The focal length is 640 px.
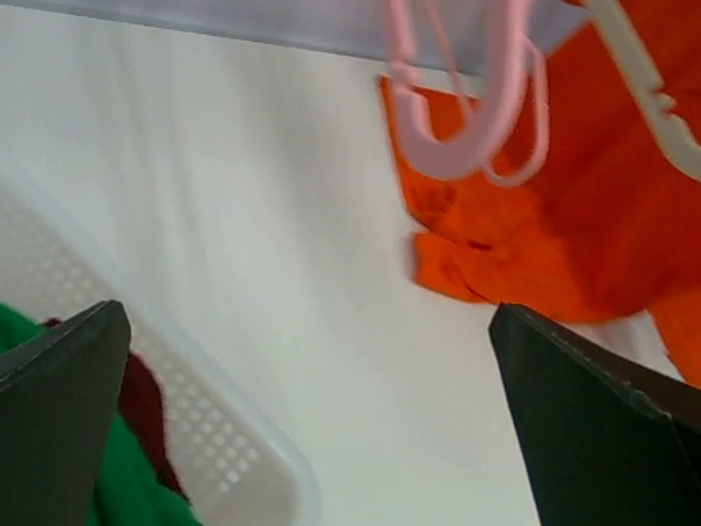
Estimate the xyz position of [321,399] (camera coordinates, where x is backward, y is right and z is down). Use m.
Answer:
(-0.509, -0.024, 0.107)

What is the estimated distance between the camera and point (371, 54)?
82.9 cm

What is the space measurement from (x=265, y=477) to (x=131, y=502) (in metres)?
0.135

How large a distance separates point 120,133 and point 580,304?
50.0 cm

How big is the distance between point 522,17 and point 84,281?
286 millimetres

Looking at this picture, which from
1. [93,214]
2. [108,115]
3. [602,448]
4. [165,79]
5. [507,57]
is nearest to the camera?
[602,448]

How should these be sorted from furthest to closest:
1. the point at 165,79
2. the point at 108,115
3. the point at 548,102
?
the point at 548,102 → the point at 165,79 → the point at 108,115

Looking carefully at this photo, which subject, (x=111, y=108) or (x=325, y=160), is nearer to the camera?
(x=111, y=108)

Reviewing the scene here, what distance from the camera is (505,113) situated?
24.9 centimetres

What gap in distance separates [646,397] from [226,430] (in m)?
0.315

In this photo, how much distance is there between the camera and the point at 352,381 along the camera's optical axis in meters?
0.531

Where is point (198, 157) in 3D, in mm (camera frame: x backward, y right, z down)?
(-596, -145, -101)

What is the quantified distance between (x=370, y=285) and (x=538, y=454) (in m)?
0.473

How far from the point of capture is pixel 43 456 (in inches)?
4.08

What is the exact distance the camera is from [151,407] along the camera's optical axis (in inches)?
13.64

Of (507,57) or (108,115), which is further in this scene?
(108,115)

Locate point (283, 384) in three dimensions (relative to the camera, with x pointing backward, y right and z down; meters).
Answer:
(-0.503, -0.053, 0.095)

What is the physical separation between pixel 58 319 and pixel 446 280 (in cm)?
37.1

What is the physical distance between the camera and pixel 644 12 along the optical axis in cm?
63.2

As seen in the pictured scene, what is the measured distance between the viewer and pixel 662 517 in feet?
0.269

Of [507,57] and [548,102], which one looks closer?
[507,57]

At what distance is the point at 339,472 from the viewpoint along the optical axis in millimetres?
482

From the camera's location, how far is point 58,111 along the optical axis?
21.90 inches
